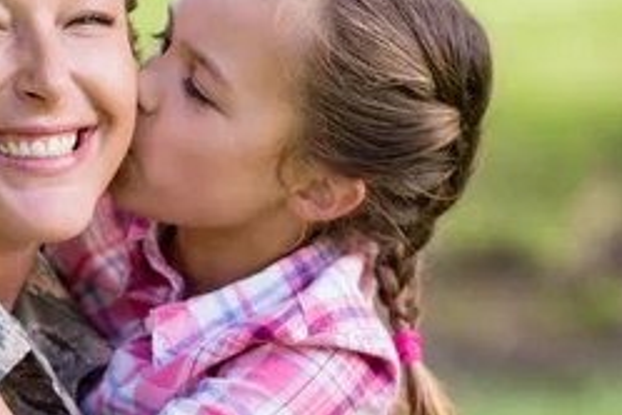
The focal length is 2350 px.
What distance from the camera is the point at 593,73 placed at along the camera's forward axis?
15.7m

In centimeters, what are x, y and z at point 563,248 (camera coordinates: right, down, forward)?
(135, 22, 1276)

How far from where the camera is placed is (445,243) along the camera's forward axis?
504 inches

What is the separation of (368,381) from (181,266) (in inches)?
12.8

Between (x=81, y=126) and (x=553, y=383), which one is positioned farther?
(x=553, y=383)

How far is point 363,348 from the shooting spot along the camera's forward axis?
2.71m

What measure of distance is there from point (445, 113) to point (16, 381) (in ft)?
2.02

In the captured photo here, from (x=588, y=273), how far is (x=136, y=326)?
9970 millimetres

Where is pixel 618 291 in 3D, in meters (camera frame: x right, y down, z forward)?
(1.62, 0.44, 12.56)

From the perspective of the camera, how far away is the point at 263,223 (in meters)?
2.84

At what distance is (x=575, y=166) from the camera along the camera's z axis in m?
13.8

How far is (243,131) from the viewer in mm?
2768

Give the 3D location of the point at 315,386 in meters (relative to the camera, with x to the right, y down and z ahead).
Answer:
(0.01, 0.20, 2.68)

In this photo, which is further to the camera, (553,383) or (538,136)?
(538,136)

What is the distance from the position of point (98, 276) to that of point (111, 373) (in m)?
0.20

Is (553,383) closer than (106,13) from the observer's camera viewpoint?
No

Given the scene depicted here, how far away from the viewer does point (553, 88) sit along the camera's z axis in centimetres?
1549

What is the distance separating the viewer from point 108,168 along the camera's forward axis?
253 cm

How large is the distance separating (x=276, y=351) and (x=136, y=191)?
27 cm

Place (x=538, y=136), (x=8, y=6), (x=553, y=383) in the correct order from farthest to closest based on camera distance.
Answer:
1. (x=538, y=136)
2. (x=553, y=383)
3. (x=8, y=6)

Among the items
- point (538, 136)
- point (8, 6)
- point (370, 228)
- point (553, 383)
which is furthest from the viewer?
point (538, 136)

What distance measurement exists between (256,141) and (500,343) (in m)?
9.37

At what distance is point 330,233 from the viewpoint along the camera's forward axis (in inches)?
113
